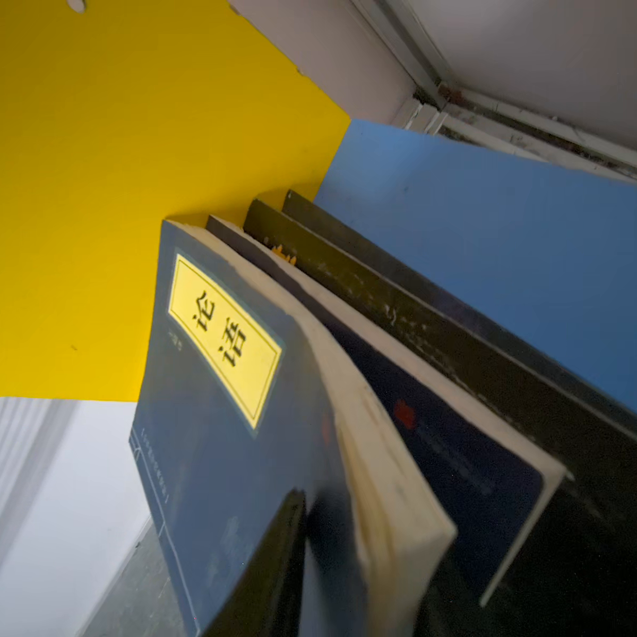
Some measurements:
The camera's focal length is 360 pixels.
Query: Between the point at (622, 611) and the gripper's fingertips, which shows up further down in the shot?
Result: the point at (622, 611)
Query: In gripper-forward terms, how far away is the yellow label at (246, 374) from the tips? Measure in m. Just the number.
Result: 0.038
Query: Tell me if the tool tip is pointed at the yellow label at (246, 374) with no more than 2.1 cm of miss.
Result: no
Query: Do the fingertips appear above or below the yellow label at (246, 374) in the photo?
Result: below
